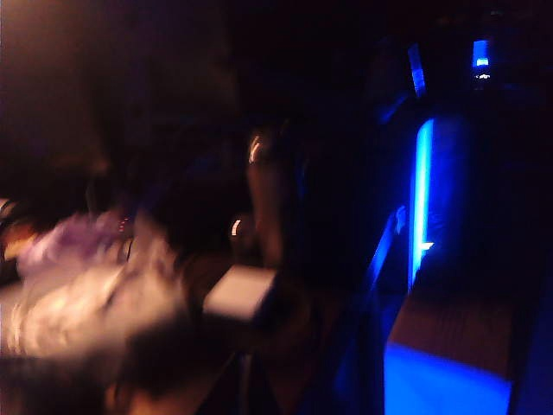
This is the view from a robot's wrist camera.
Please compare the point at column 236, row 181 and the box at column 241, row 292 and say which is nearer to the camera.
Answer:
Should be the box at column 241, row 292.
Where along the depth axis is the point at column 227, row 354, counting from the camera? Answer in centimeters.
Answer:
47.3 centimeters.
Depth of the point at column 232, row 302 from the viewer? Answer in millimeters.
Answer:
The point at column 232, row 302 sits about 516 millimeters away.
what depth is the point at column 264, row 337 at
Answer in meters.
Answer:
Estimated at 0.486 meters.
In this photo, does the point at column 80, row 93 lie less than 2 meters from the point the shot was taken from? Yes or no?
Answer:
yes
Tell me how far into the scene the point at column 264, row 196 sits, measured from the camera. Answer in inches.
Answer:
Depth: 21.3 inches.
